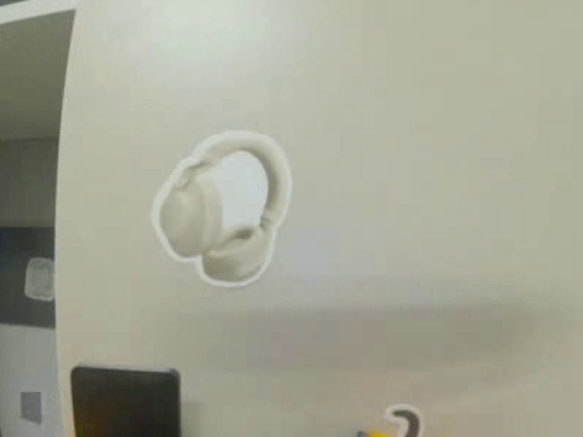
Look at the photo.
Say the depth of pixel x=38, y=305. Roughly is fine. approximately 44 cm
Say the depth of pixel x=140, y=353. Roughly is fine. approximately 13 cm
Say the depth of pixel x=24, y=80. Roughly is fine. approximately 29 cm
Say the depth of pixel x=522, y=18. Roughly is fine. approximately 16 cm
